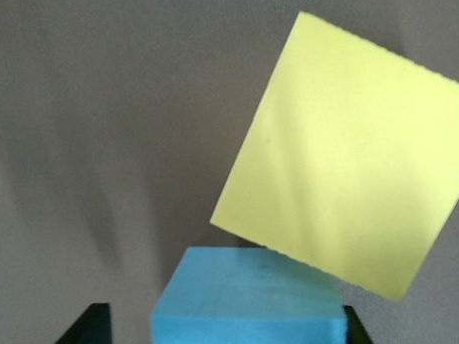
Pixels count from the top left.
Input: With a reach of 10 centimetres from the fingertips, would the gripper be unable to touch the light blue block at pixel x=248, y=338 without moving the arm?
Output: no
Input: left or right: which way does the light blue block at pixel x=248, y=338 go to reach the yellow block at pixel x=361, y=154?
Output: right
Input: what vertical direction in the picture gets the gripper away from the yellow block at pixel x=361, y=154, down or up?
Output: down
